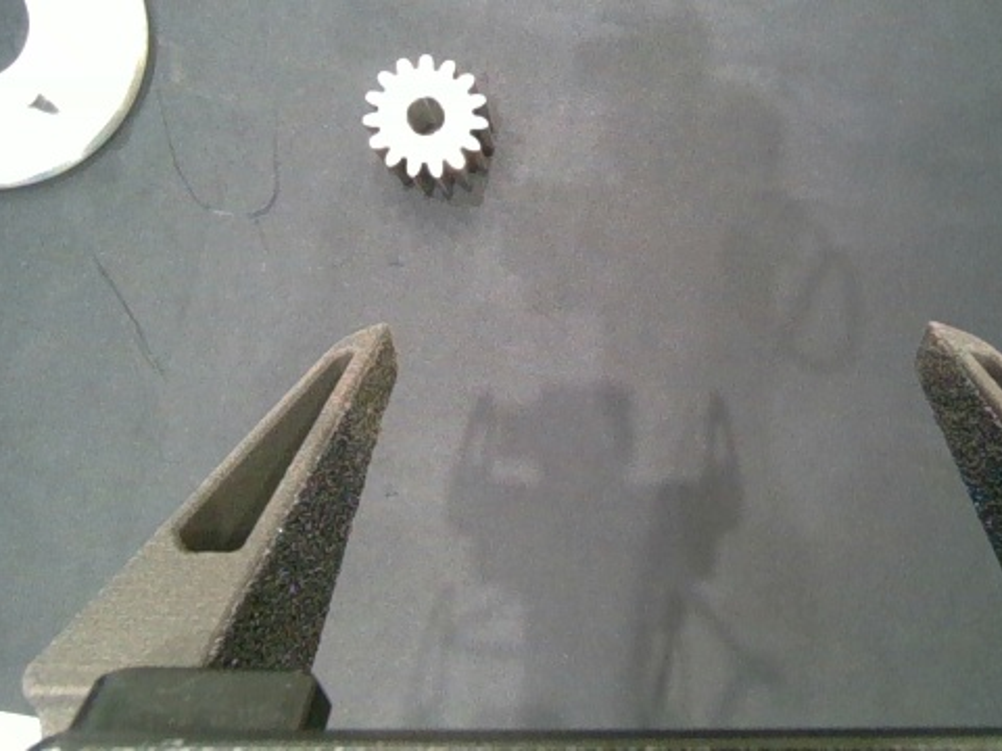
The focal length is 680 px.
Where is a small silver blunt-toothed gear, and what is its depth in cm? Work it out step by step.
Location: (428, 124)
Edge pixels: (417, 64), (436, 184)
Size in pixels = sqrt((436 - 417)^2 + (184 - 64)^2) = 121 px
Actual size ≈ 4.8 cm
Distance = focal length * actual size / size in pixels = 680 * 4.8 / 121 = 27.0 cm
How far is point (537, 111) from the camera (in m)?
0.306
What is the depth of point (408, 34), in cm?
30.3
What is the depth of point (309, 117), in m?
0.301
